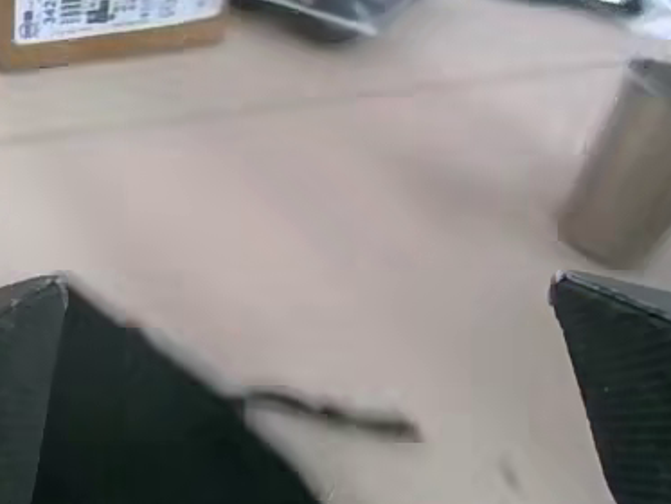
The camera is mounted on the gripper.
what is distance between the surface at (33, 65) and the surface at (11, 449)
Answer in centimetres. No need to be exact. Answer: approximately 28 centimetres
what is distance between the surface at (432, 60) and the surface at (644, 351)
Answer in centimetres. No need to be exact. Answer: approximately 40 centimetres
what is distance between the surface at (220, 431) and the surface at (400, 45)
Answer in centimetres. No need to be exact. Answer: approximately 33 centimetres
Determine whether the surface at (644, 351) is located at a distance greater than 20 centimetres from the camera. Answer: no
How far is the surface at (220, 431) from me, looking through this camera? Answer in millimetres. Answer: approximately 195 millimetres
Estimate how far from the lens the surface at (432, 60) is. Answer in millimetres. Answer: approximately 461 millimetres
